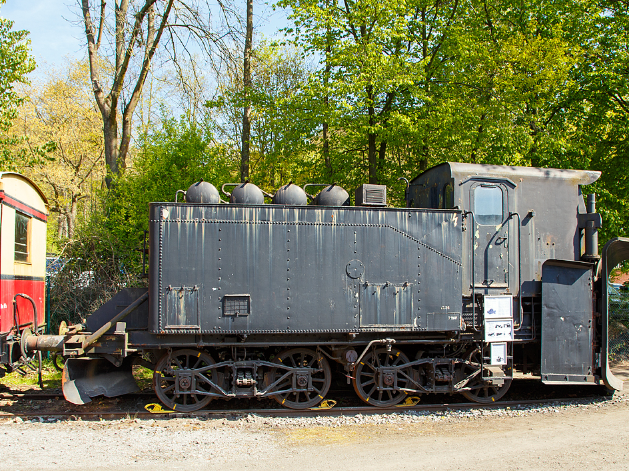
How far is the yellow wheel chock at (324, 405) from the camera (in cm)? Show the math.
Endpoints: (308, 408), (336, 402)
Actual size ≈ 44.2 cm
Size in the image = sqrt((336 - 308)^2 + (408 - 402)^2) = 29 px
Focal length ≈ 490 px
Depth = focal length * actual size / size in the image = 490 * 44.2 / 29 = 746.8 cm
